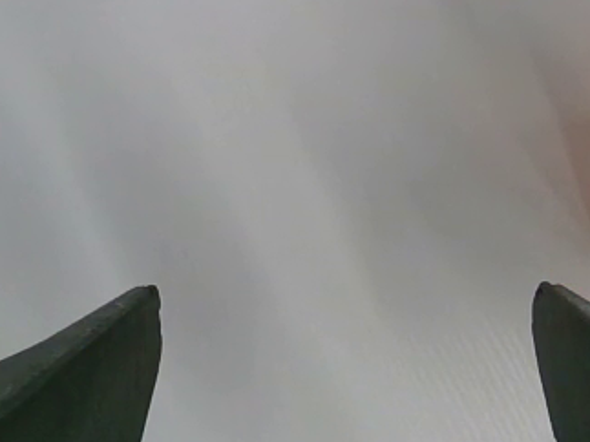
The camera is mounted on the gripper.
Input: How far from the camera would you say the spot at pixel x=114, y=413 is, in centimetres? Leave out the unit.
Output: 12
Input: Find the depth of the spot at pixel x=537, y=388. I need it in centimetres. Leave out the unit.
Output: 34
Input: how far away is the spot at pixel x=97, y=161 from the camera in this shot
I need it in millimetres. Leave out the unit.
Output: 358
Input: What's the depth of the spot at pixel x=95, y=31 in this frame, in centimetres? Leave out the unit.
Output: 36
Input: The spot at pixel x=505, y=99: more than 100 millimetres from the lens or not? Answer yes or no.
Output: Yes
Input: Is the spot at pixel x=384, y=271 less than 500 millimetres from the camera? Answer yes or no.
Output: Yes
